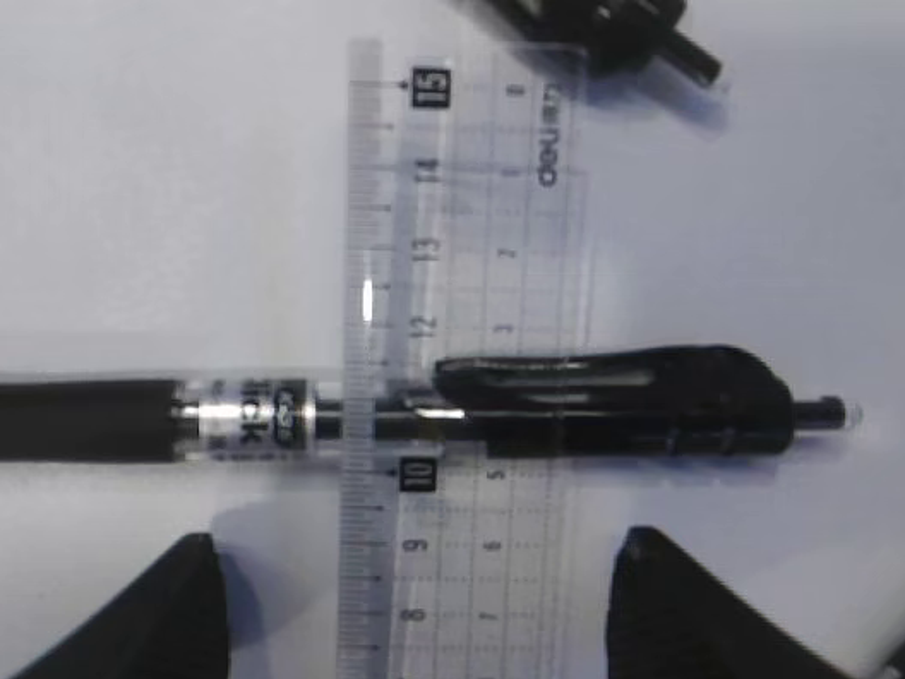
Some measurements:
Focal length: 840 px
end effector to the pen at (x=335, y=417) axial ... 0.6 centimetres.
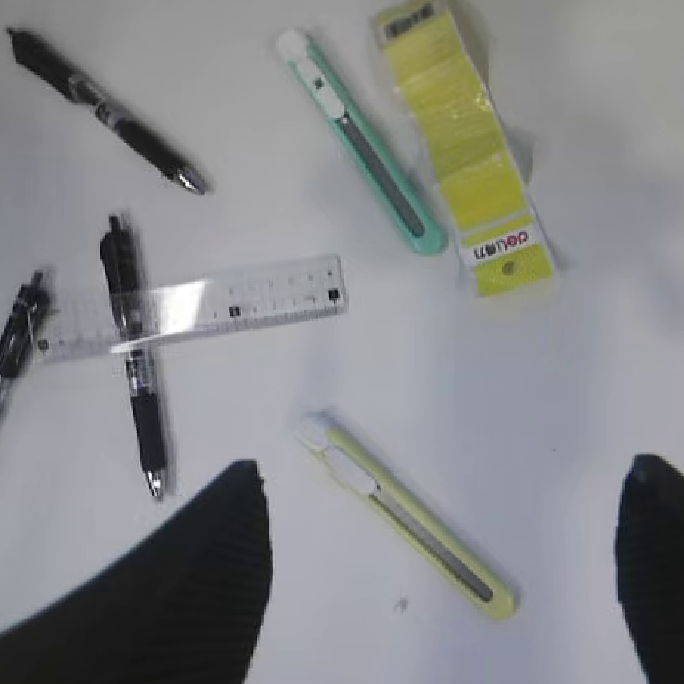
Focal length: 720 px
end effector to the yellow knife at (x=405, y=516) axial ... 16.7 centimetres.
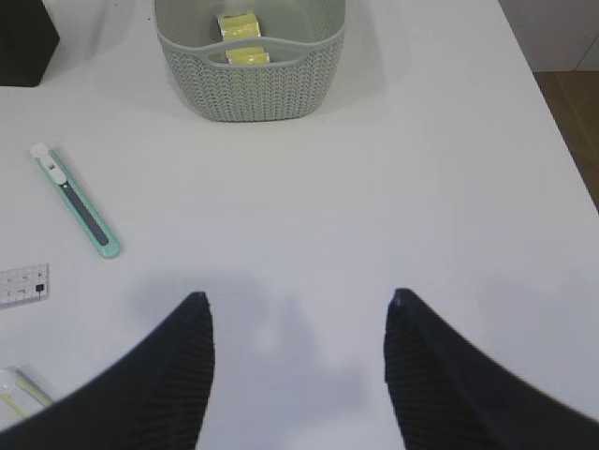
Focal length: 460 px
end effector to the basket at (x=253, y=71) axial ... 26.4 centimetres.
